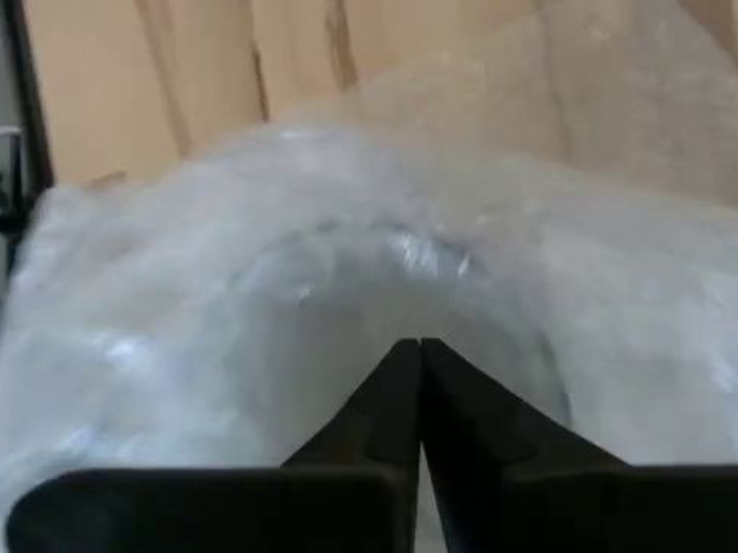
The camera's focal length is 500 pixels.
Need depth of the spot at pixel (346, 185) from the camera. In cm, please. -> The camera is 20.6 centimeters from the spot at pixel (346, 185).
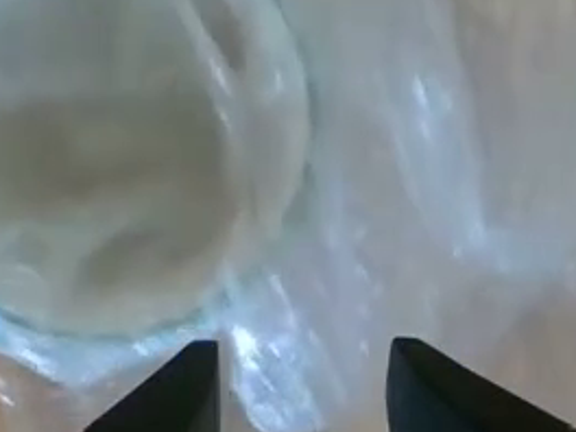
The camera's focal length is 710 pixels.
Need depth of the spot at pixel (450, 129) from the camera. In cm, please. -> The camera is 24.3 centimeters from the spot at pixel (450, 129).
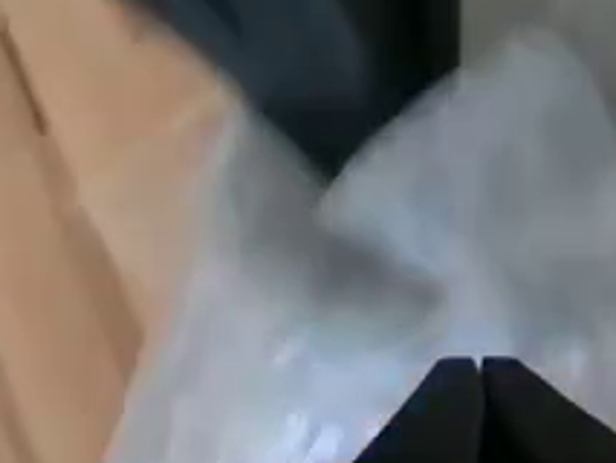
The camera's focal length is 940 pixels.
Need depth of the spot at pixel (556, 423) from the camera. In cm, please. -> The camera is 8.3 centimeters from the spot at pixel (556, 423).
